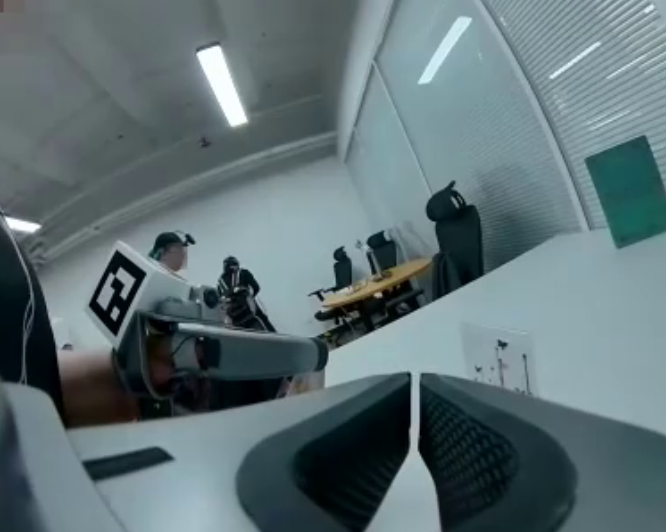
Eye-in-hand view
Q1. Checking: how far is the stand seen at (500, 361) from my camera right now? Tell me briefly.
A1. Looks like 0.19 meters.

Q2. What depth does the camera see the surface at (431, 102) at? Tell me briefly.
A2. The camera is 1.42 meters from the surface at (431, 102).

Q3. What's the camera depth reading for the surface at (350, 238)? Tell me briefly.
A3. 4.21 meters from the camera.

